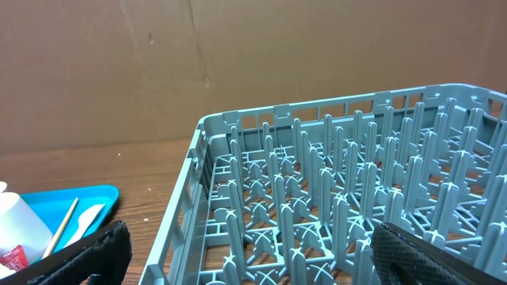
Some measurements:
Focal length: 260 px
Q1. Along the gripper's pointing direction, how far is the fingertip plane from the red wrapper? Give it in centimetres. Leave out the unit.
A1. 14.2

Q2. Tell me the sideways offset of the red wrapper relative to the end effector. Give it in centimetres. Leave out the unit. Use signs: + is right.
A2. -28.3

Q3. From the wrist camera's point of view, how high or low is the red wrapper relative to the gripper's aim? Give it in centimetres. Leave out the unit. Positive means up.
A3. -18.3

